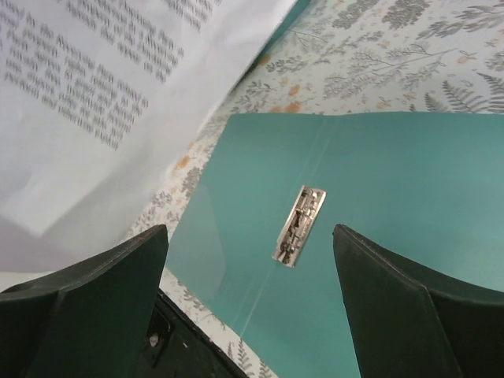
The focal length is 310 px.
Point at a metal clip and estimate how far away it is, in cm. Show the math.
Position in the image: (296, 228)
Edges: (281, 262), (314, 189)
Apparent span = √((314 - 281)² + (262 - 189)²) = 80 px
Actual span ≈ 9.7 cm
Distance = focal length × actual span / apparent span = 310 × 9.7 / 80 = 37.6 cm
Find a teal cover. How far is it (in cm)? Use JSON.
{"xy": [413, 180], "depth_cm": 30.1}
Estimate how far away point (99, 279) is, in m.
0.084
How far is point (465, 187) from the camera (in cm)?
26.8
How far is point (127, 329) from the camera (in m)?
0.103
